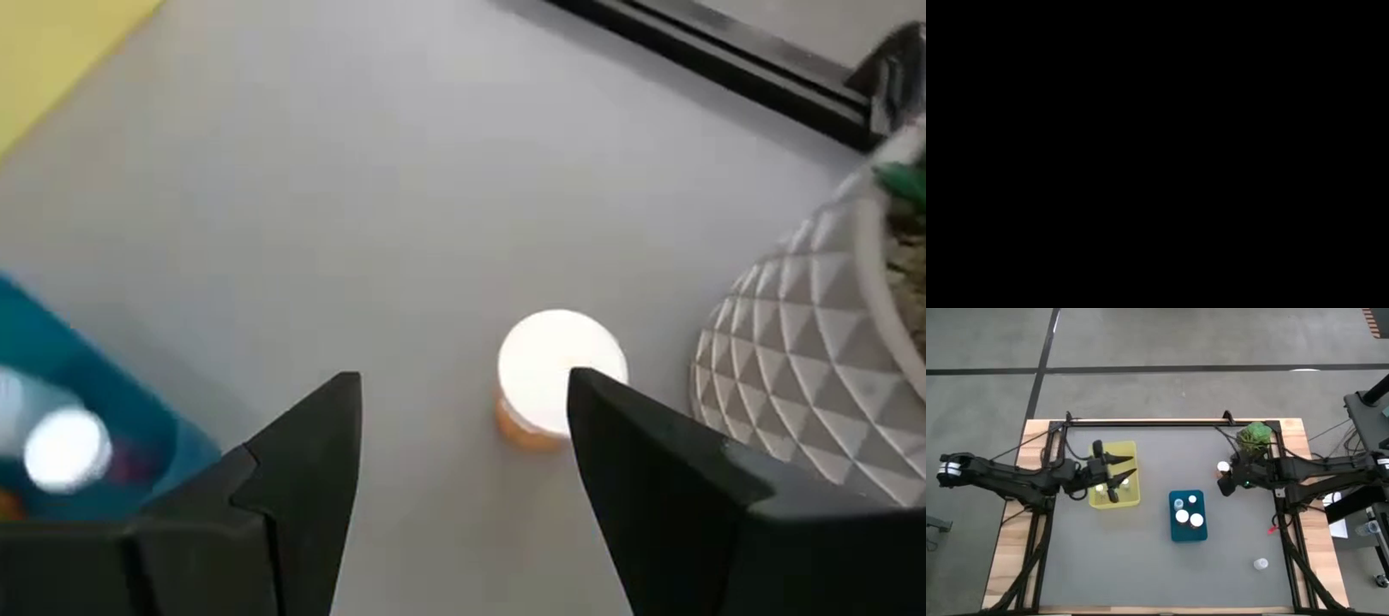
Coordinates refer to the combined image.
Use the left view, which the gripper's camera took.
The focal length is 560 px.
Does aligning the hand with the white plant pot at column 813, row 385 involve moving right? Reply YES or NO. YES
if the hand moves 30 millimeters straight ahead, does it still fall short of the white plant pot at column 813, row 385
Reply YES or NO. YES
